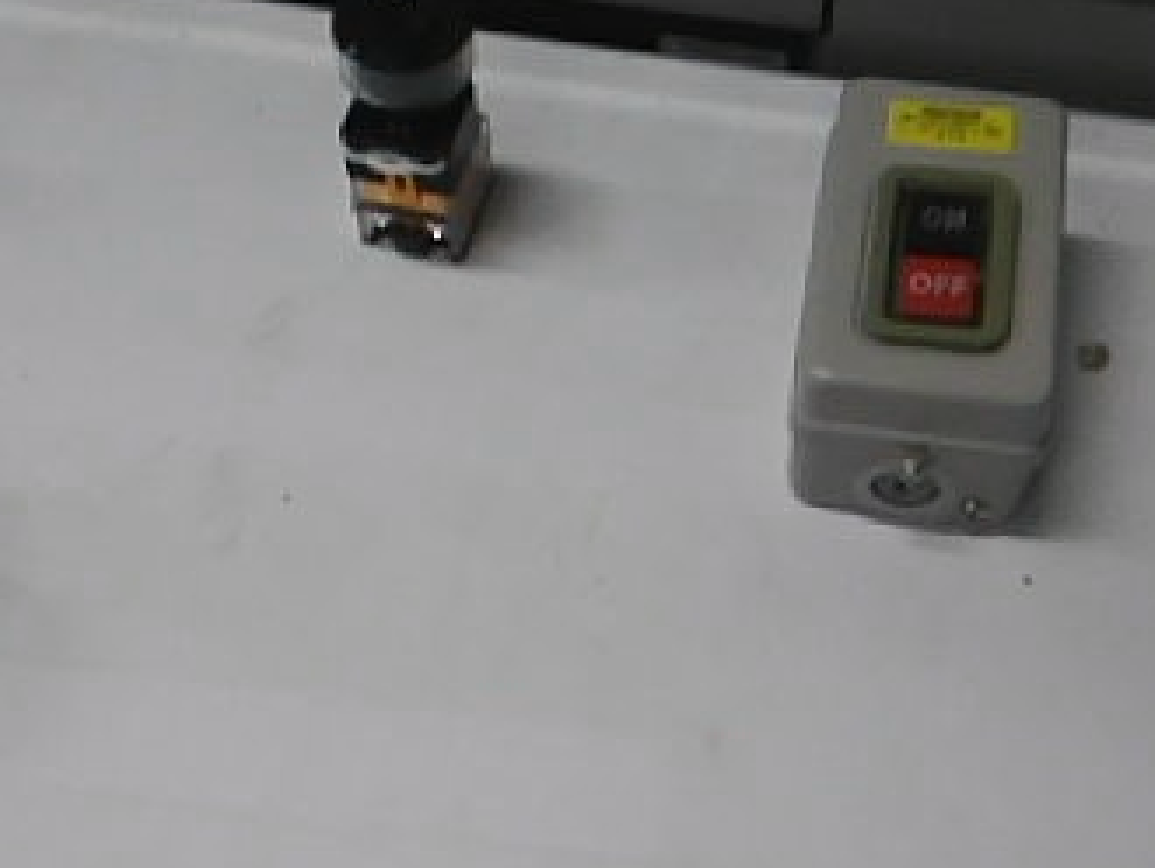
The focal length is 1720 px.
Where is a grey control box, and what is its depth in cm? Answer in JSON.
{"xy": [929, 313], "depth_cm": 39.1}
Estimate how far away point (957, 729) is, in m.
0.392
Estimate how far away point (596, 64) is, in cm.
50.9
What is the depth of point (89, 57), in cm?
50.9
